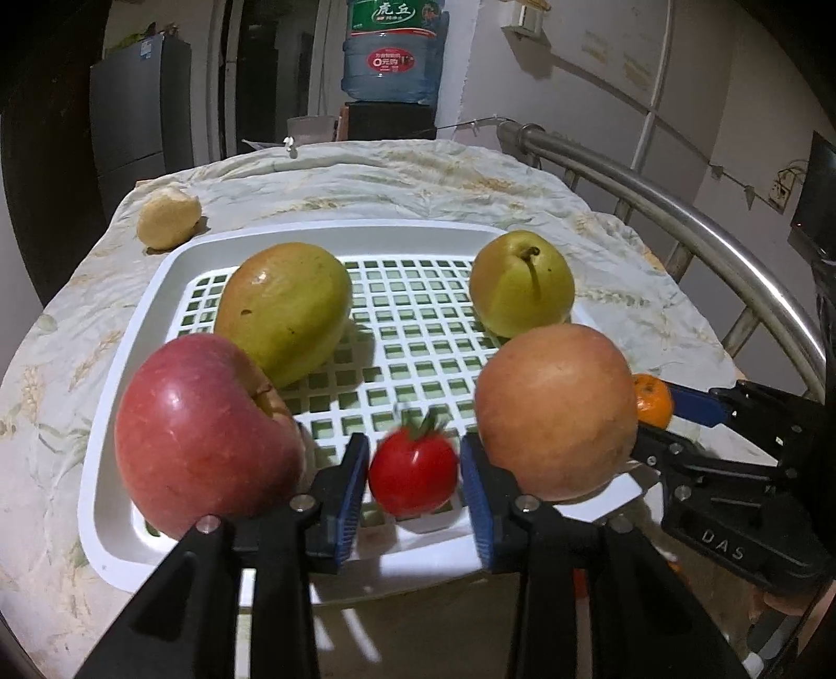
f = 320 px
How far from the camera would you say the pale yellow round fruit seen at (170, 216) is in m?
0.240 m
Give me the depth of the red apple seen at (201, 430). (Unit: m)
0.069 m
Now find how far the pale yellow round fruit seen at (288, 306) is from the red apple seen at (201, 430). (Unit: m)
0.075 m
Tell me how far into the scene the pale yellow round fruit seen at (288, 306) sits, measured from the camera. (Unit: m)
0.131 m
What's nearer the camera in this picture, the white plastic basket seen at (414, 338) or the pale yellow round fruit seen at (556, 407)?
the pale yellow round fruit
